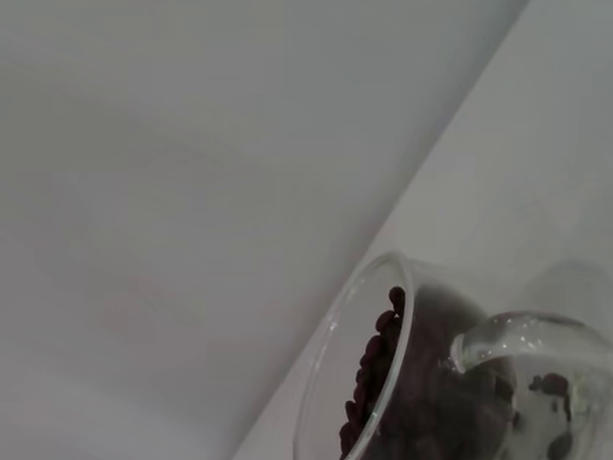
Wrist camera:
what depth is pixel x=63, y=93 at
In inches, please. Roughly is fine. Don't use digits. -> Twenty-one inches.
Which is the more distant of pixel x=99, y=19 and pixel x=465, y=394? -> Pixel x=99, y=19.
In this picture, how far from the camera is pixel x=477, y=399? In inches, please. Roughly is fine. Don't use digits. -> Nine inches.
Please tell me the depth of pixel x=252, y=6 as seen from the camera. In inches, please. Roughly is fine. Don't use digits. -> Nineteen inches.
How far does pixel x=25, y=417 lie from the point of view of this shot? In inches, please. Roughly is fine. Don't use digits. -> Twenty-seven inches.
